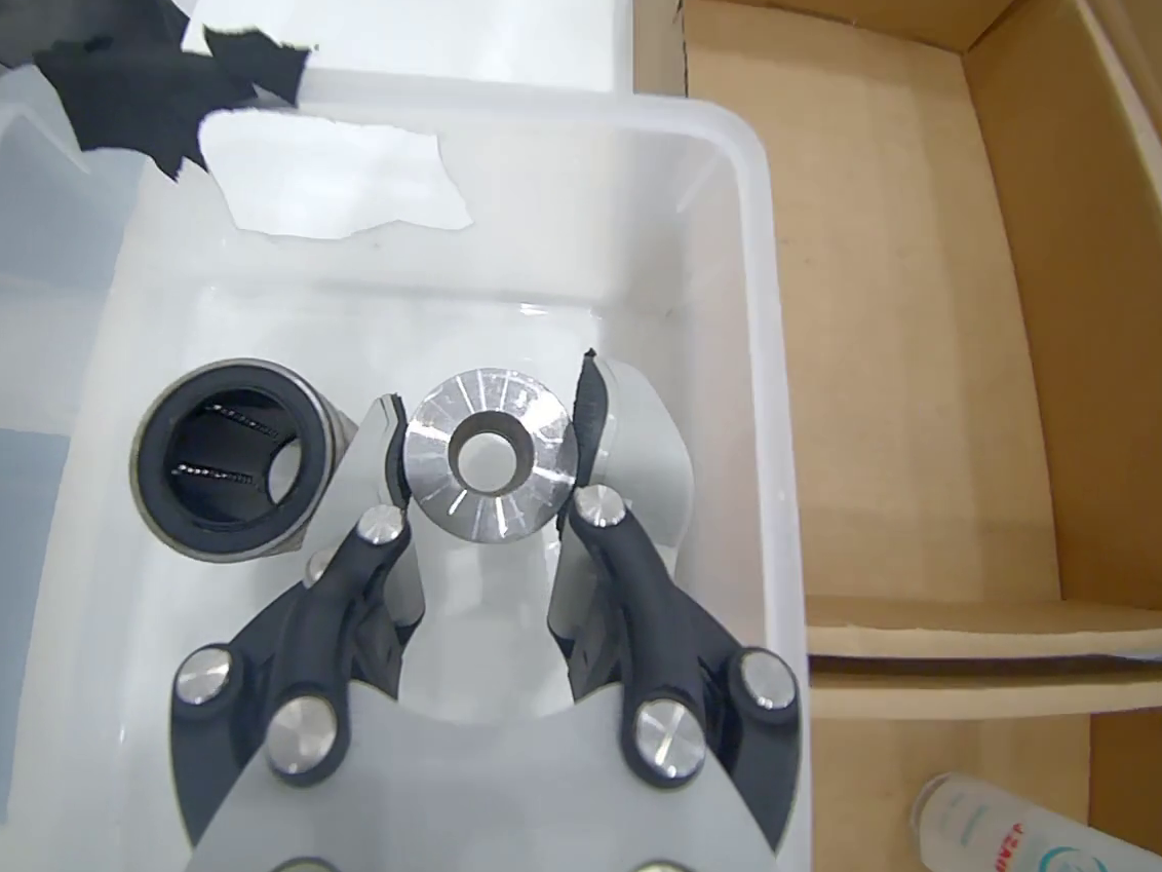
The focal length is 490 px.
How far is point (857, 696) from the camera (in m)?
0.119
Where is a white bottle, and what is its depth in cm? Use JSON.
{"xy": [1001, 837], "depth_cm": 13.9}
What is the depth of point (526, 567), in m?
0.188
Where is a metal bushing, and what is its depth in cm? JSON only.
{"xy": [239, 450], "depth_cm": 16.0}
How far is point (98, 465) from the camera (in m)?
0.182
